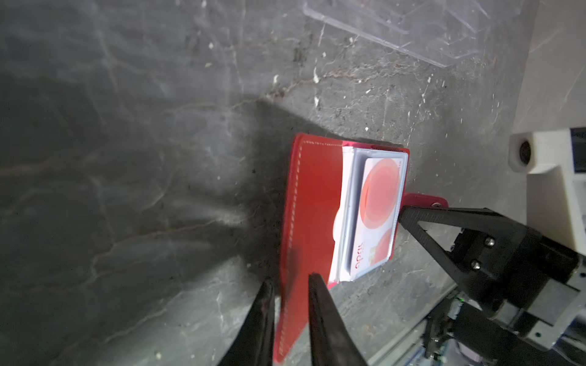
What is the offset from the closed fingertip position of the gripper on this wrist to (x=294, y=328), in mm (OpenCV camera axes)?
(2, 24, 13)

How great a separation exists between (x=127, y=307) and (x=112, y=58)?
3.55 inches

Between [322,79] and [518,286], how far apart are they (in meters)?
0.20

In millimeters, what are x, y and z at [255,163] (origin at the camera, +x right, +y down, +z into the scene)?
(-20, -5, 108)

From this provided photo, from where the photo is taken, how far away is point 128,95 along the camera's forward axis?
0.245ft

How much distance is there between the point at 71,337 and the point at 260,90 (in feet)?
0.39

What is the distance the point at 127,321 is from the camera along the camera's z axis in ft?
0.28

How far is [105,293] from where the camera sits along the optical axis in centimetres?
7.9

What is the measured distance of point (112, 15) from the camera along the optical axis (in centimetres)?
6.9

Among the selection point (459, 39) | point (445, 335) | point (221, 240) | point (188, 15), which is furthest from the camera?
point (445, 335)

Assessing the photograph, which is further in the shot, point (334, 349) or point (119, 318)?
point (119, 318)

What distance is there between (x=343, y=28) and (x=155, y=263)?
0.16 metres

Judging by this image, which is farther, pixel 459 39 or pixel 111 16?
pixel 459 39

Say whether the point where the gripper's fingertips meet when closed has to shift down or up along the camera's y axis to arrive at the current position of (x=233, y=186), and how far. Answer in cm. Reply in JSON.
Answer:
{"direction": "up", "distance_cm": 4.5}

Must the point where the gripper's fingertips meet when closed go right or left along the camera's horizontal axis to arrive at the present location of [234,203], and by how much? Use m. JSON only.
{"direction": "left", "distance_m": 0.029}

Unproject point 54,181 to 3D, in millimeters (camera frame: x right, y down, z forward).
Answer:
(-78, 3, 67)

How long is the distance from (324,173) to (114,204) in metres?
0.09

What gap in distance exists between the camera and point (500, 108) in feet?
1.32

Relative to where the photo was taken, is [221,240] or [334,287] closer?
[221,240]

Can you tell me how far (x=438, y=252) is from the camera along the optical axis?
7.35 inches

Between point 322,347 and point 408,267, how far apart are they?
9.08 inches

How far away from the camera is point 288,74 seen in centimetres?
11.2

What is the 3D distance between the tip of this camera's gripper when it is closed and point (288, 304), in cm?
1.2

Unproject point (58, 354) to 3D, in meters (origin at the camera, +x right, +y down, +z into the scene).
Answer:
(-0.085, 0.061, 0.074)

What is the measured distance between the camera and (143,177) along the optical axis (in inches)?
3.19

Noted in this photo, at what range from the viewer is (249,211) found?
110 millimetres

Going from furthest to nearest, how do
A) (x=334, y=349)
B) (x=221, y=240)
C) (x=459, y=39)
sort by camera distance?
(x=459, y=39), (x=221, y=240), (x=334, y=349)
